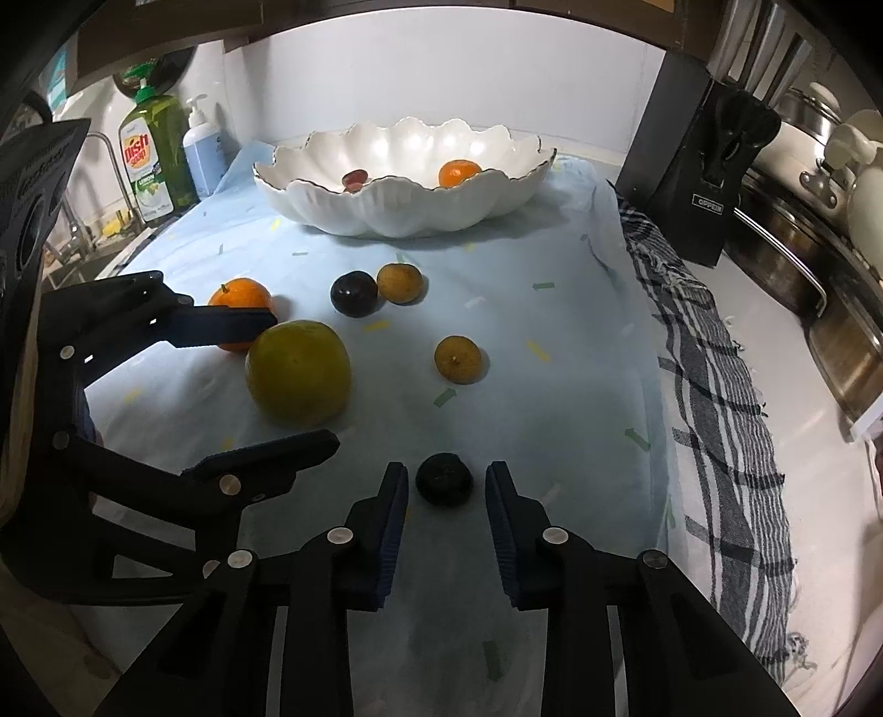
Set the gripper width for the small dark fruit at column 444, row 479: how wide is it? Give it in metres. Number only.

0.02

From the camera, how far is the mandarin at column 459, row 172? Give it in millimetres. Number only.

272

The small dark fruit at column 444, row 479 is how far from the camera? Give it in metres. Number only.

0.12

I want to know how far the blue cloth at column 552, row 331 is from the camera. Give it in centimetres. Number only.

18

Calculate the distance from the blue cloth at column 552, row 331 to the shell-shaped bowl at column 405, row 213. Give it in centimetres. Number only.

12

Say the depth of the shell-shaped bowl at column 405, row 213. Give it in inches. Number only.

8

